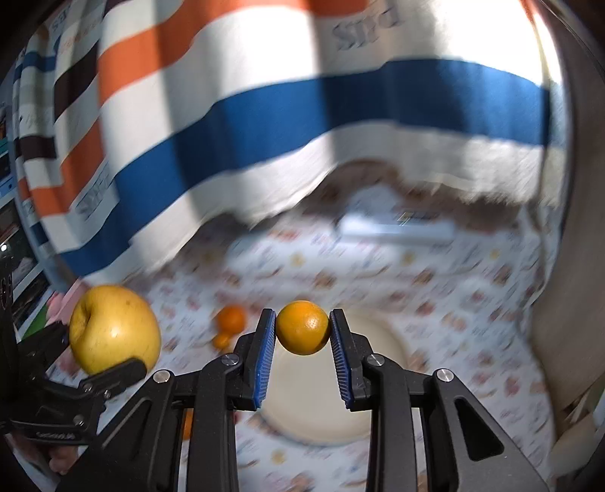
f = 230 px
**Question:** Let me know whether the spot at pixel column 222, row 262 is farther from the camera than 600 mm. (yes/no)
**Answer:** no

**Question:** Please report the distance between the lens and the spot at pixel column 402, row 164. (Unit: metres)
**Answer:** 0.194 m

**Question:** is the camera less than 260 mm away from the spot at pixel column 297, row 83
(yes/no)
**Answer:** yes

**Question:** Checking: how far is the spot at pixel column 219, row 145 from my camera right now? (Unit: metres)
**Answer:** 0.178 m

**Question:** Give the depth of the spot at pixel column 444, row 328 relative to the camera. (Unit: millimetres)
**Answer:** 302 mm

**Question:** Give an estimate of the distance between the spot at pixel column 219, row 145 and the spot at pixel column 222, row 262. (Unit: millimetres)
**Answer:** 173 mm

